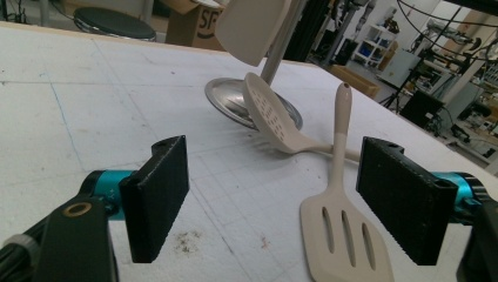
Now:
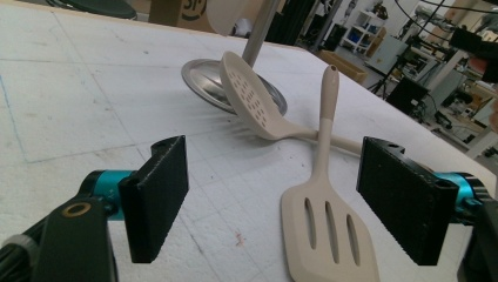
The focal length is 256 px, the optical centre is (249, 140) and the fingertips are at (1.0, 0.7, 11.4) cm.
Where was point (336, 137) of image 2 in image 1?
[350, 150]
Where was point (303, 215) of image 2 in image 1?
[321, 222]
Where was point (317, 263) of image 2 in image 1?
[336, 266]
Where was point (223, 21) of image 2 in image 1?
[251, 51]
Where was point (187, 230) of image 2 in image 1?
[218, 233]
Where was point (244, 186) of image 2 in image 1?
[266, 195]
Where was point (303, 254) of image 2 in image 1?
[322, 257]
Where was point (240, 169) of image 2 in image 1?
[261, 180]
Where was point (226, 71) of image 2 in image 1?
[248, 90]
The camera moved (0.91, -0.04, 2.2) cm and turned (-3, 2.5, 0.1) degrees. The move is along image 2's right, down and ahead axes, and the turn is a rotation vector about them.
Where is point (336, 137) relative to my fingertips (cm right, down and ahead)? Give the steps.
In image 1: (350, 150)
Lens distortion: small
Without the rotation = (350, 150) rotated by (3, -2.5, -0.1) degrees = (337, 136)
Parallax in x = 337 - 336 = 1 px, too small to triangulate
Estimated depth: about 30.3 cm
Right of the camera = (x - centre x) * depth / focal length = (336 - 249) * 30.3 / 256 = 10.3 cm
Down from the camera = (y - centre y) * depth / focal length = (137 - 140) * 30.3 / 256 = -0.4 cm
From the fingertips = (right, down, depth) - fingertips = (10.3, -0.4, 30.3) - (1.0, 0.7, 11.4) = (9.3, -1.1, 18.9) cm
Between the fingers? no
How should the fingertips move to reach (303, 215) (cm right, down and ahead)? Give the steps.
In image 1: (321, 222)
Lens distortion: small
Without the rotation = (321, 222) rotated by (3, -2.5, -0.1) degrees = (308, 207)
Parallax in y = 207 - 215 = -8 px, too small to triangulate
Estimated depth: about 19.5 cm
Right of the camera = (x - centre x) * depth / focal length = (303 - 249) * 19.5 / 256 = 4.1 cm
Down from the camera = (y - centre y) * depth / focal length = (215 - 140) * 19.5 / 256 = 5.7 cm
From the fingertips = (right, down, depth) - fingertips = (4.1, 5.7, 19.5) - (1.0, 0.7, 11.4) = (3.1, 5.0, 8.1) cm
Between the fingers? no
